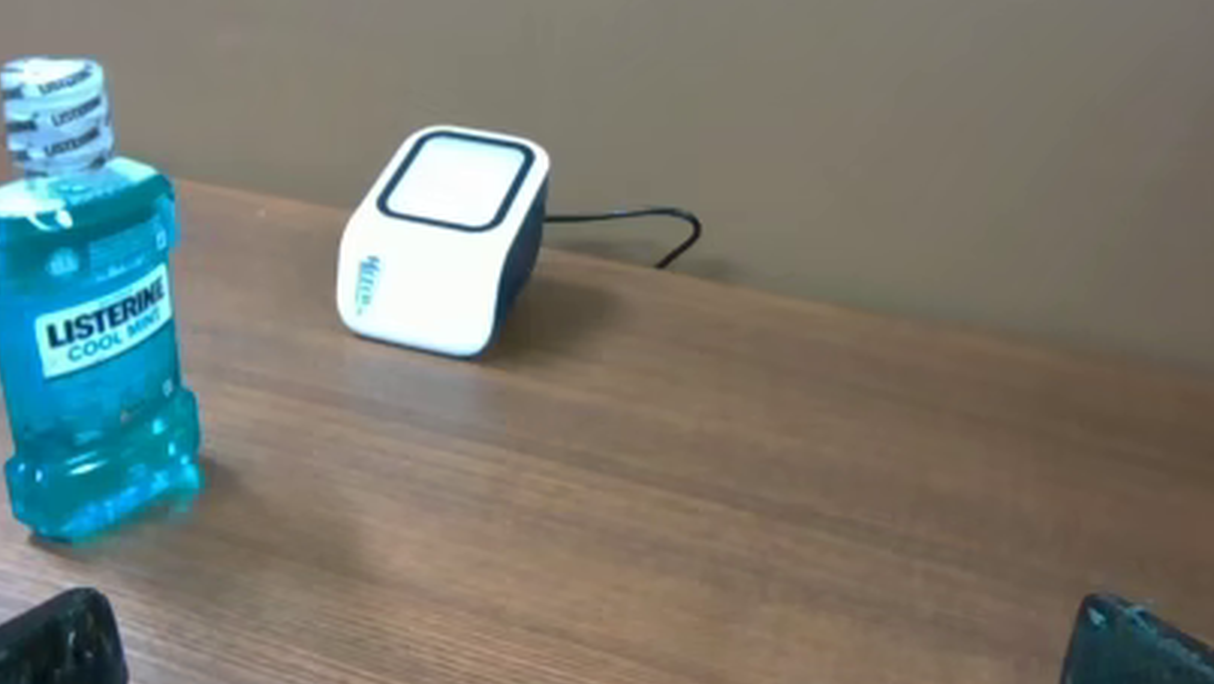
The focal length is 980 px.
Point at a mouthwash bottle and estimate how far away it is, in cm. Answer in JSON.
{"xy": [64, 236], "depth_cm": 32.4}
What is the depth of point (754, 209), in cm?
64.1
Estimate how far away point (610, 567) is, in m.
0.38
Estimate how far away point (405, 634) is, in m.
0.34
